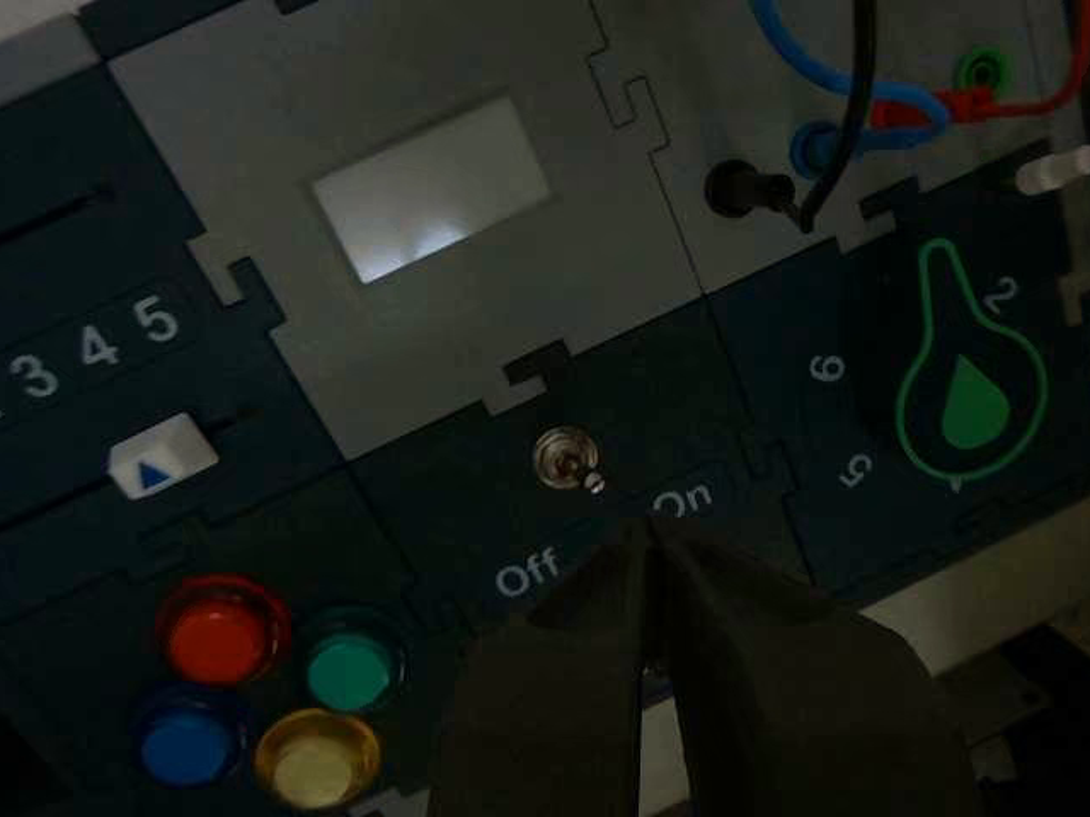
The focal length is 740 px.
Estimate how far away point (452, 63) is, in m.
0.156
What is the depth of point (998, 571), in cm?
31.7
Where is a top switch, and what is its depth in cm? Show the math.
Location: (564, 462)
Opposite edges: (533, 459), (600, 459)
Size in the image = 600 - 533 = 67 px
Real size ≈ 1.7 cm
Depth = focal length × real size / size in the image = 740 × 1.7 / 67 = 18.8 cm
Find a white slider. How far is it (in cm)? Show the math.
Location: (159, 457)
Opposite edges: (145, 429), (172, 484)
Size in the image = √((172 - 145)² + (484 - 429)²) = 61 px
Real size ≈ 1.4 cm
Depth = focal length × real size / size in the image = 740 × 1.4 / 61 = 17.0 cm
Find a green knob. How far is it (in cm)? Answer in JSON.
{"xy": [973, 400], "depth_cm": 17.8}
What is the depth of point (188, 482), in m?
0.172
